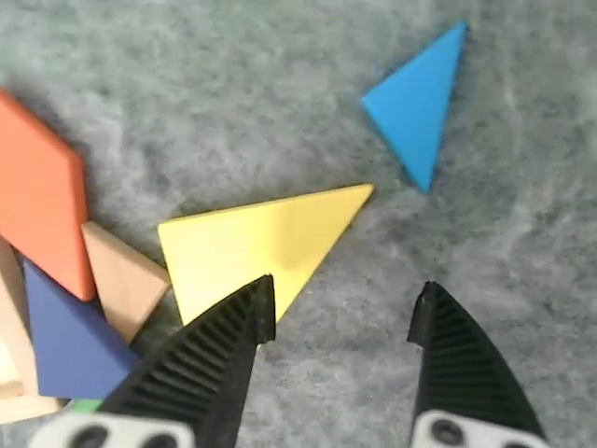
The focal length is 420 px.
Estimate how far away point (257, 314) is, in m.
0.112
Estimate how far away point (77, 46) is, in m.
0.135
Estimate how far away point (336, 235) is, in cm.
13.6
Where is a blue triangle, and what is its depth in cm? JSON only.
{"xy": [420, 103], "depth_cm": 12.3}
